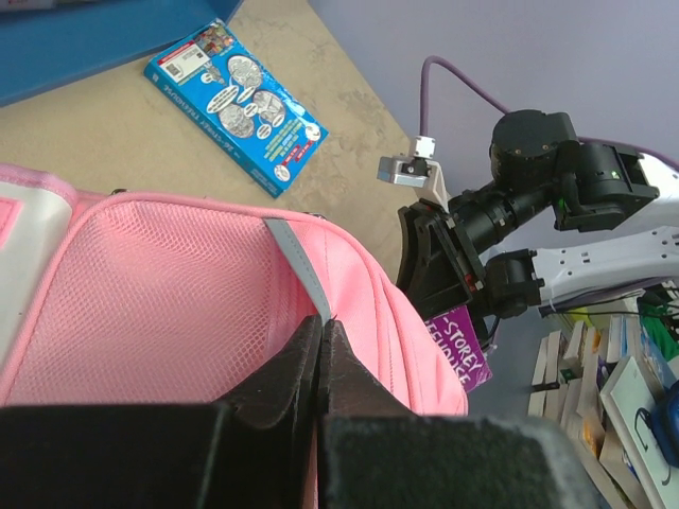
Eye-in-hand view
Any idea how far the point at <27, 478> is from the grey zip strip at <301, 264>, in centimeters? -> 13.0 centimeters.
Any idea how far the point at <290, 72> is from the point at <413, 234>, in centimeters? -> 36.0 centimeters.
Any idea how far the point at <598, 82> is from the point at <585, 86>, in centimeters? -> 2.0 centimeters.
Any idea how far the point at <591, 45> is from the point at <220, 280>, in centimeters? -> 73.5 centimeters.
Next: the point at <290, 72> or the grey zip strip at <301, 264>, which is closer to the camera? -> The grey zip strip at <301, 264>.
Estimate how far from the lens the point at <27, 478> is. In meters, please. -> 0.030 meters.
